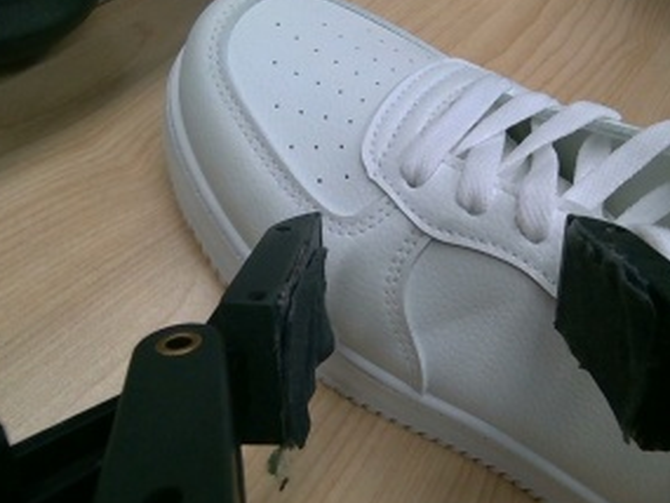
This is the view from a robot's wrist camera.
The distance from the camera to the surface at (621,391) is 76 mm.
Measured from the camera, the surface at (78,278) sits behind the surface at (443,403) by 29 mm.
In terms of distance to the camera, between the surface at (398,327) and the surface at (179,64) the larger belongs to the surface at (179,64).
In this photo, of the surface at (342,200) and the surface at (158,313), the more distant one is the surface at (158,313).
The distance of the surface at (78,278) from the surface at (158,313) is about 27 mm.
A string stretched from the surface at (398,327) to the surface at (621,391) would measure 66 mm.
